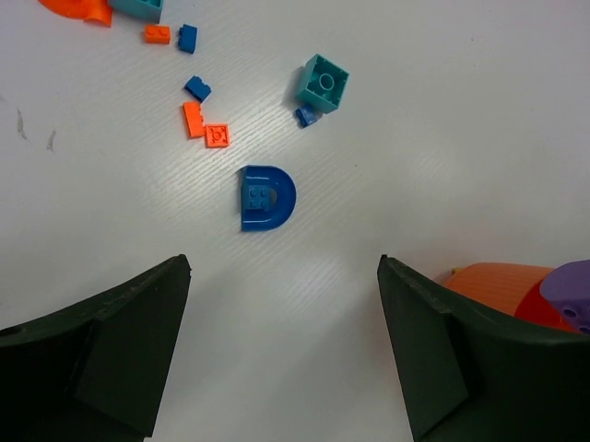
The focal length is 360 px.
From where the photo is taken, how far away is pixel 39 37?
21.9 centimetres

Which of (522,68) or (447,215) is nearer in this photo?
(447,215)

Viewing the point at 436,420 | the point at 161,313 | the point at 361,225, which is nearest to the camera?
the point at 436,420

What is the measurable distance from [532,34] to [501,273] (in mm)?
307

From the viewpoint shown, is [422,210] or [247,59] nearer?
[247,59]

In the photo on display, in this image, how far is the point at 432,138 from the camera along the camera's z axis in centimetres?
35.5

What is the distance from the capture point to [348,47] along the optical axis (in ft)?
1.026

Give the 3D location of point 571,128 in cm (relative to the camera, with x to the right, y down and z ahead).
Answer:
(34.8, -11.9, 45.6)

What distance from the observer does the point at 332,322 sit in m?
0.307

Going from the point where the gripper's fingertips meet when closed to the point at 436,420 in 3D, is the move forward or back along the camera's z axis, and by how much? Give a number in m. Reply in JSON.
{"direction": "back", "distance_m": 0.059}

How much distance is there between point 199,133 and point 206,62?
5.4cm

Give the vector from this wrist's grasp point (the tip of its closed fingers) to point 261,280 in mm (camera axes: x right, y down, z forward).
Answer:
(-22, 27, 131)

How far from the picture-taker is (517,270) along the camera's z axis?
1.002 feet

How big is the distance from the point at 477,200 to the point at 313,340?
0.754 ft

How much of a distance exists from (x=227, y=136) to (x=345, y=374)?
0.222 meters

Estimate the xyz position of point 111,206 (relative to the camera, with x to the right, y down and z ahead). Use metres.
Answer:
(-0.123, -0.010, 0.236)

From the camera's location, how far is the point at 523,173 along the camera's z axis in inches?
16.34

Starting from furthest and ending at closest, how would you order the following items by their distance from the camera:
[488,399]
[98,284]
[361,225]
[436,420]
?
[361,225] → [98,284] → [436,420] → [488,399]

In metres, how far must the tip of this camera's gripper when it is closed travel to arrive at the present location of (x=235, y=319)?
0.140

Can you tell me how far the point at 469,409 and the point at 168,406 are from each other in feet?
0.776

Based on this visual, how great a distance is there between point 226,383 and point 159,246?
0.114 metres

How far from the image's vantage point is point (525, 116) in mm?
416

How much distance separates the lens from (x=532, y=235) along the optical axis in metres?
0.423

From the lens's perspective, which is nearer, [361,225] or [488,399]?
[488,399]

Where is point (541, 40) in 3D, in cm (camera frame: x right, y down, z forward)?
(29.2, -21.8, 42.9)

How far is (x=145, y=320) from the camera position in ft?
0.355

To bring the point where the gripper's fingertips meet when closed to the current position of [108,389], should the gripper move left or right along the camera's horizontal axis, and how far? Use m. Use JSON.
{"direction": "left", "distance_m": 0.040}
